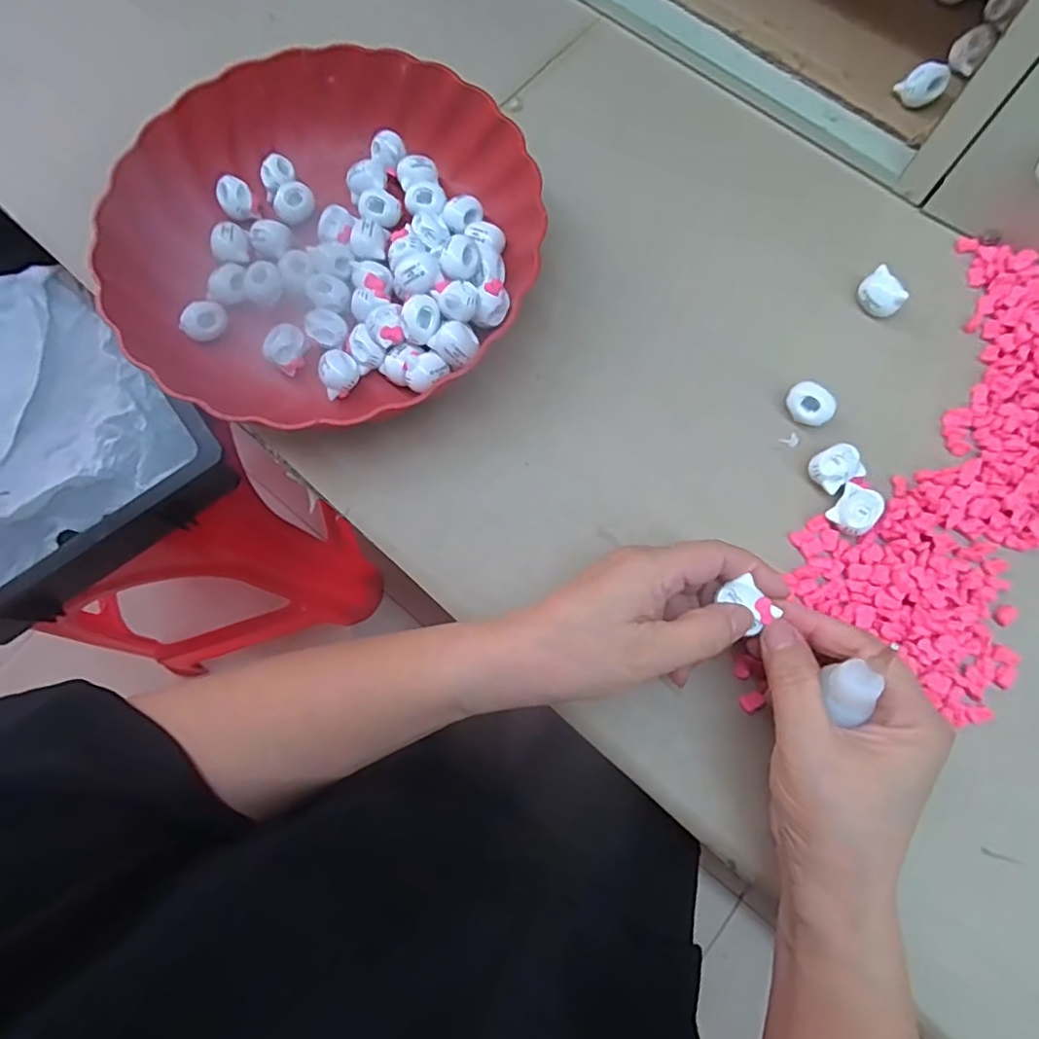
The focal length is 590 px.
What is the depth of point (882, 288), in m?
0.34
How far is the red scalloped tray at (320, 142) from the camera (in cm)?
34.4
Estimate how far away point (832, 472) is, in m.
0.31
